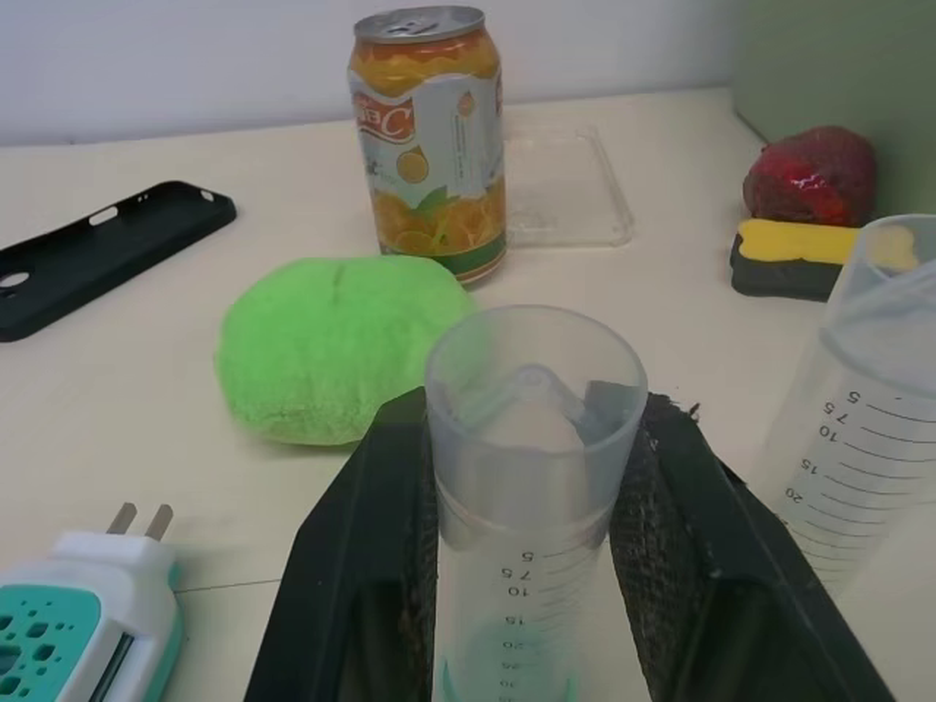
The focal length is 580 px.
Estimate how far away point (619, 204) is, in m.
0.353
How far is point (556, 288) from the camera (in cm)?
29.4
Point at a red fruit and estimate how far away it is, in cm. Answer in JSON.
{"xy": [813, 176], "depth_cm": 27.4}
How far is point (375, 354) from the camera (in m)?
0.200
